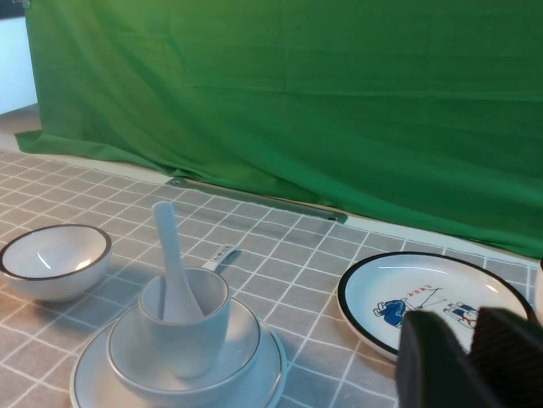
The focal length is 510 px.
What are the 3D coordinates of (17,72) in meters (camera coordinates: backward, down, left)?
(-1.483, -0.377, 0.728)

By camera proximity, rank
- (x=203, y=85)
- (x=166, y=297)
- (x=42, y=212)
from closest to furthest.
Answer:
(x=166, y=297), (x=42, y=212), (x=203, y=85)

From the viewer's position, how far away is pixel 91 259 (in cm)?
56.0

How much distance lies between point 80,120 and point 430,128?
60.1 cm

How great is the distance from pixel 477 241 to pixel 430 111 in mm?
179

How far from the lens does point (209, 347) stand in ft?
1.331

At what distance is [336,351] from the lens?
1.596 ft

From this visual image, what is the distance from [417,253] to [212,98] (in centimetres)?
38.3

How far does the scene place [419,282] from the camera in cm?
57.4

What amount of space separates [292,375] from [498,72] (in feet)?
1.357

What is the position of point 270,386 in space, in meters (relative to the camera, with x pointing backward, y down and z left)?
(-0.424, 0.152, 0.001)

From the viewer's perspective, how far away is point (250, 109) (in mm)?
758

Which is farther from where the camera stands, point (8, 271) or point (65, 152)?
point (65, 152)

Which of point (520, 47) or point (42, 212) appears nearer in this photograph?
point (520, 47)

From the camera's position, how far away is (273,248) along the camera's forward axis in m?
0.647

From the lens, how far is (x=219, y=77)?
0.764 meters

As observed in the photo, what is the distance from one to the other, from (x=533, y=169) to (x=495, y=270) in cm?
12.8

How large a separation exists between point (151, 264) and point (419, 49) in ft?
1.361

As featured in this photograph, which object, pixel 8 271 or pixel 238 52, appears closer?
pixel 8 271

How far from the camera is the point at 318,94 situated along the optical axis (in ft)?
2.314

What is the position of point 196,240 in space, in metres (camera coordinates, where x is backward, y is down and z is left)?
(-0.662, 0.047, 0.097)

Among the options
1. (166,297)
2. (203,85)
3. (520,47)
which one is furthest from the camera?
(203,85)

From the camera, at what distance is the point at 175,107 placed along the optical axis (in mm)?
816
